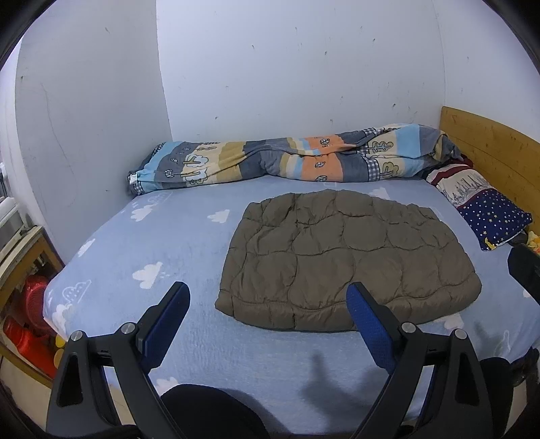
Measured from the camera, the bed near [162, 243] is 55.2 cm away.
Measured from the camera, the farther of point [117, 208] and the folded brown quilted jacket near [348, 263] is point [117, 208].
Looking at point [364, 364] and point [304, 117], the camera sits closer to point [364, 364].
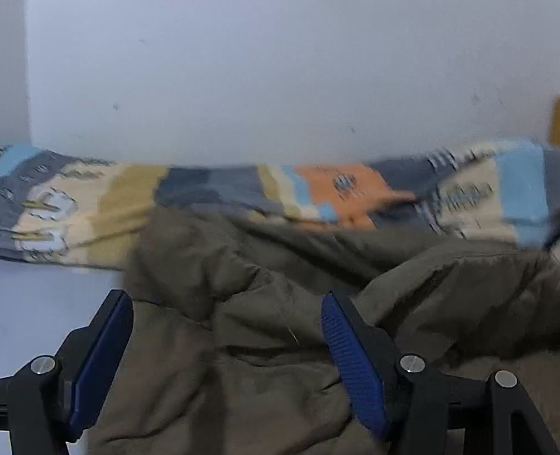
Measured from the camera, point [2, 278] is 48.8 cm away.
Measured from the camera, the farther of point [202, 139] and the rolled patchwork blanket near [230, 188] is point [202, 139].
Looking at point [12, 259] and point [36, 44], the camera sits closer to point [12, 259].
